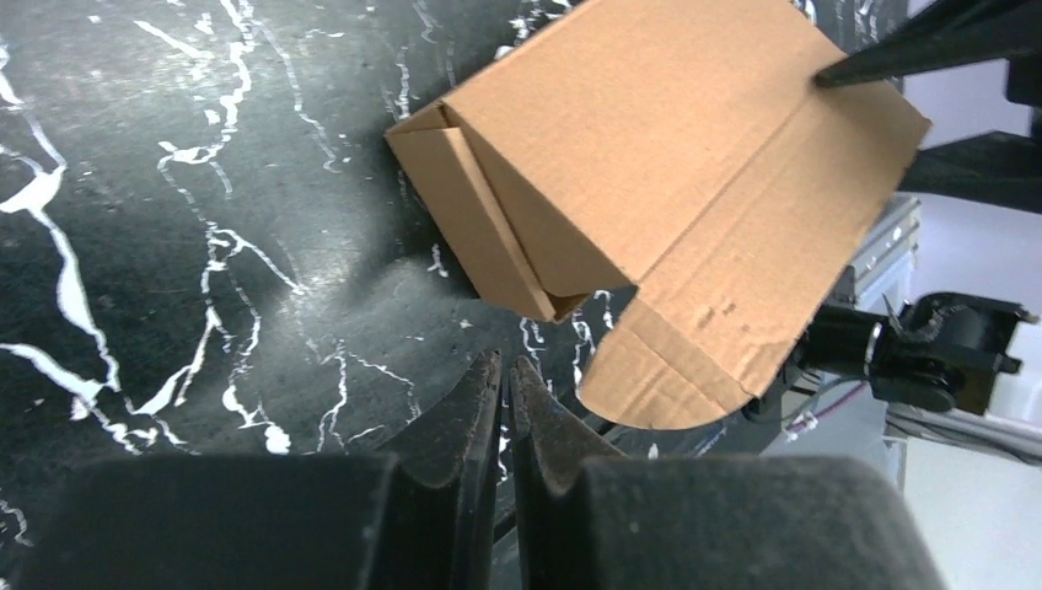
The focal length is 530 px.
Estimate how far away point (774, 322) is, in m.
0.179
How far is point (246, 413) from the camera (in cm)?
20.4
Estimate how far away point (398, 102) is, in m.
0.221
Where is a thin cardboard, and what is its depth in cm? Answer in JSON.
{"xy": [642, 159], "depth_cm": 18.9}
